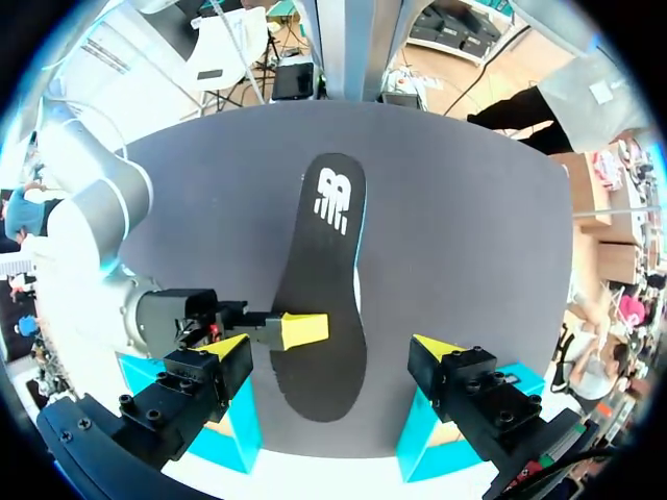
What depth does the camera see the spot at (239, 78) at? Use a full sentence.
The spot at (239, 78) is at a depth of 74.8 cm.
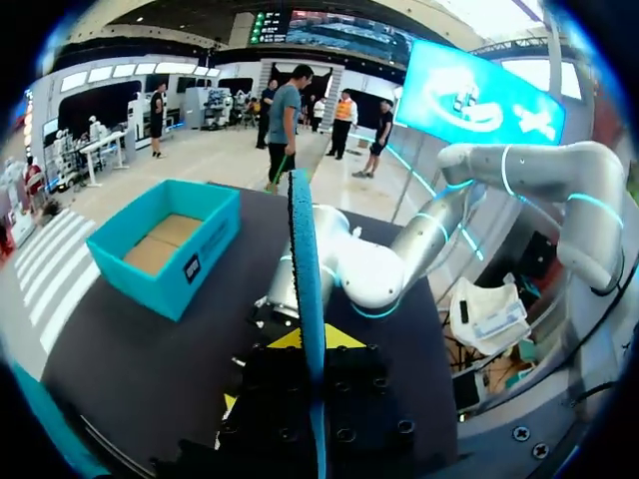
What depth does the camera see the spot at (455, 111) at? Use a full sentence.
The spot at (455, 111) is at a depth of 84.0 cm.
